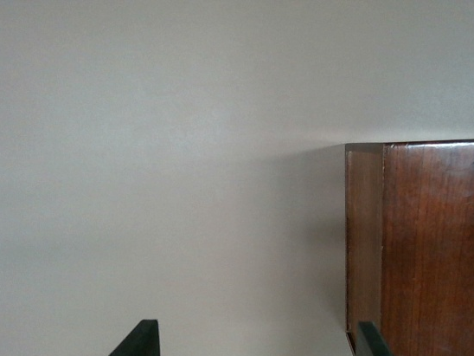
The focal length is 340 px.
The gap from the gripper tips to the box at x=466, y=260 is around 305 mm.
